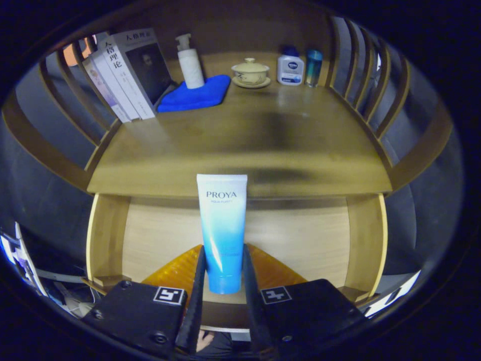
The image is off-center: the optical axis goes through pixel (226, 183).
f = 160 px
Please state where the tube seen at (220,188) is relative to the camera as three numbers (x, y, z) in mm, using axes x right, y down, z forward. -4, 4, 112
